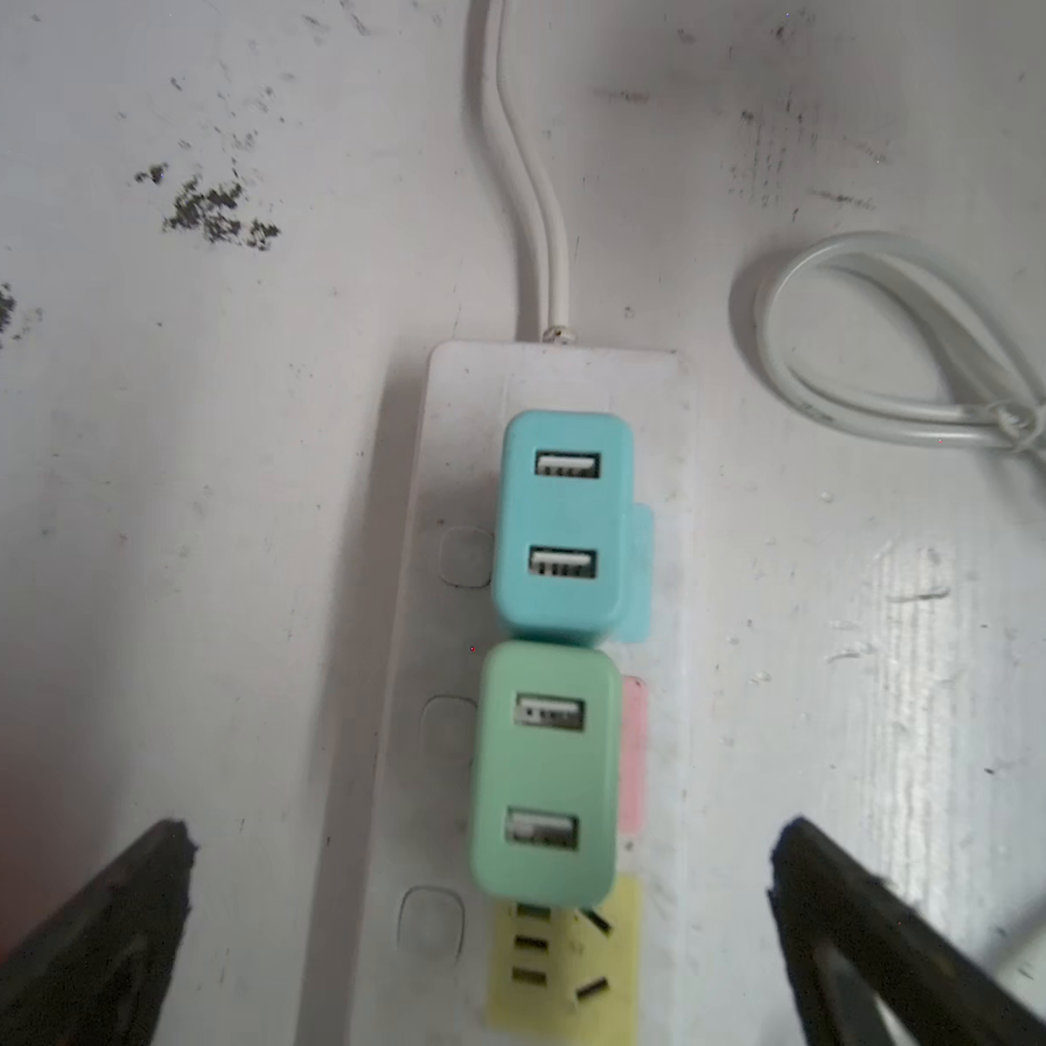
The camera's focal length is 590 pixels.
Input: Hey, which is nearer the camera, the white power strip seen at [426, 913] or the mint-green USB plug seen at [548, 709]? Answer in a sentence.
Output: Of the two, the white power strip seen at [426, 913] and the mint-green USB plug seen at [548, 709], the one nearest the camera is the mint-green USB plug.
